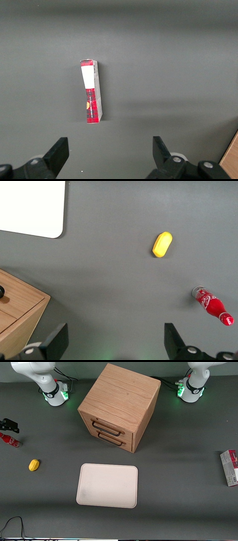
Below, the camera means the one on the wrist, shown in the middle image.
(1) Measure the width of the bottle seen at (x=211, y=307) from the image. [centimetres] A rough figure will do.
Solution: About 5cm, judging by the image.
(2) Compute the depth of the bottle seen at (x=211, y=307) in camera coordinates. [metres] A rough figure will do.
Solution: Roughly 0.46m.
